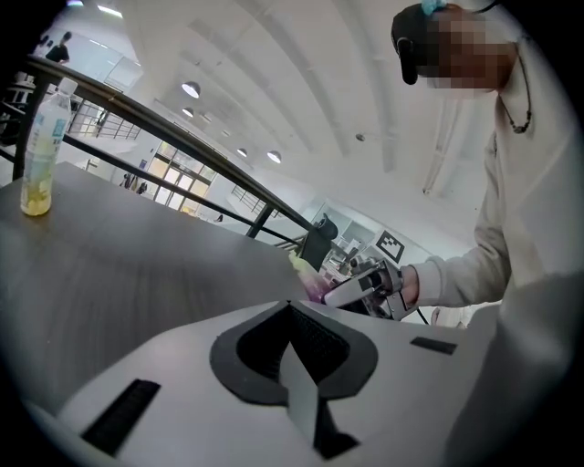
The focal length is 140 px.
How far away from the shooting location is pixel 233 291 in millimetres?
291

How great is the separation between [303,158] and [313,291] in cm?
587.5

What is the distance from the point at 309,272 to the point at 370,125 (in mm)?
3726

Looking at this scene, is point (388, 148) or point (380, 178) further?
point (380, 178)

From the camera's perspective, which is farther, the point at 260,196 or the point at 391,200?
the point at 391,200

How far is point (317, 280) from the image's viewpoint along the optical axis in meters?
0.215

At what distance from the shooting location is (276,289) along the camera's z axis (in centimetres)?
42.4

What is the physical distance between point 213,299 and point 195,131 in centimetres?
798.3

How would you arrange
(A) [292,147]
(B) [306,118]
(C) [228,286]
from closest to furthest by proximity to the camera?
1. (C) [228,286]
2. (B) [306,118]
3. (A) [292,147]

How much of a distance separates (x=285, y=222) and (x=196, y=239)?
2957 millimetres

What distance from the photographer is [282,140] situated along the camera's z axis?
5000 millimetres

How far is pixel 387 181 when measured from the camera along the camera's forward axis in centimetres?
318.6

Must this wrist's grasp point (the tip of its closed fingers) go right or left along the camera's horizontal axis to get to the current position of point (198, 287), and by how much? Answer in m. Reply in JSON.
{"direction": "left", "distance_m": 0.187}

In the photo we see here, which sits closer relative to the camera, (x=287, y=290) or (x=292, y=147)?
(x=287, y=290)

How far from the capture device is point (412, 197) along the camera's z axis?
2702 millimetres

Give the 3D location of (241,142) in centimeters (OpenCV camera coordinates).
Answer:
(-237.6, -444.5, 596.2)

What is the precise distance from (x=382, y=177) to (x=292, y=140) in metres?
3.521

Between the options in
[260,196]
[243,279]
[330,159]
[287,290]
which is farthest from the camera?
[330,159]

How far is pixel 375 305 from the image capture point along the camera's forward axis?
197 millimetres

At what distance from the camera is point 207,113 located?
4191mm

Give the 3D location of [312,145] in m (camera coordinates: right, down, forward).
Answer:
(0.867, -3.169, 4.526)

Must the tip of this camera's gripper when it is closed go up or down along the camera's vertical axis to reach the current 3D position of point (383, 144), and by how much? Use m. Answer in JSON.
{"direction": "up", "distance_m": 2.018}

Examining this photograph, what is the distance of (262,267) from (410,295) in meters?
0.449

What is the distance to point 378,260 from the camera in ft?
0.679

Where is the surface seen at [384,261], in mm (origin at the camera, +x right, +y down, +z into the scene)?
(154, 48, 192)

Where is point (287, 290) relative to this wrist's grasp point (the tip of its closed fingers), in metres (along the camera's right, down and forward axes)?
(-0.012, 0.157, 0.354)

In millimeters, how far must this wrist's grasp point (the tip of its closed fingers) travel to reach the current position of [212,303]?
207
